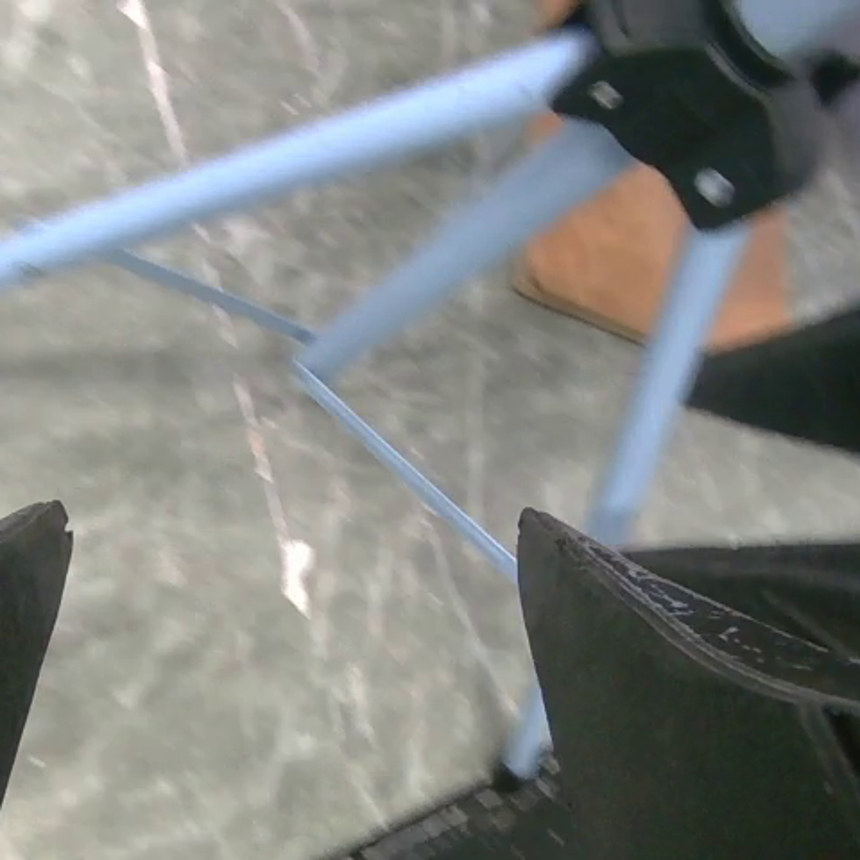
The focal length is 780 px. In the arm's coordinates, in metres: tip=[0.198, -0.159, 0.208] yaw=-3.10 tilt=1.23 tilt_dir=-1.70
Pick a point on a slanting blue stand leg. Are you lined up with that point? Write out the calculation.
Slanting blue stand leg: pixel (712, 255)
Spot straight below the gripper: (104, 602)
Offset right in the picture ≈ 0.089 m
Offset up in the picture ≈ 0.063 m
Picture right, in the arm's axes = (cos(yaw), sin(yaw)) = (cos(-3.10), sin(-3.10)) = (-0.999, -0.042)
Picture up, in the arm's axes = (-sin(yaw), cos(yaw)) = (0.042, -0.999)
Move = offset right · picture right + offset up · picture up = 0.089 · (-0.999, -0.042) + 0.063 · (0.042, -0.999) = (-0.086, -0.067) m
New position = tip + move = (0.198, -0.159) + (-0.086, -0.067) = (0.112, -0.226) m
Distance to move = √((-0.086)² + (-0.067)²) = 0.109 m
Lined up (within 0.02 m)? 0.109 ≥ 0.02, so no
